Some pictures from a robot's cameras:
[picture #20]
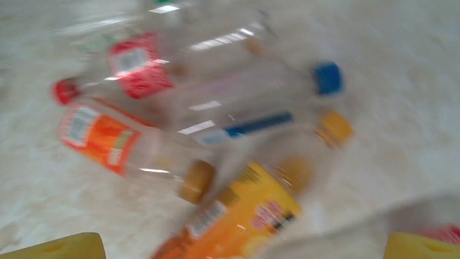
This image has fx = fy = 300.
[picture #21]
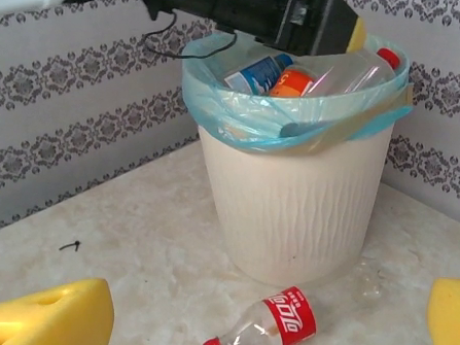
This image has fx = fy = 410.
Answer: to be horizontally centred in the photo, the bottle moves left.
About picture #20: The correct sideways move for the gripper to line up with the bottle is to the left.
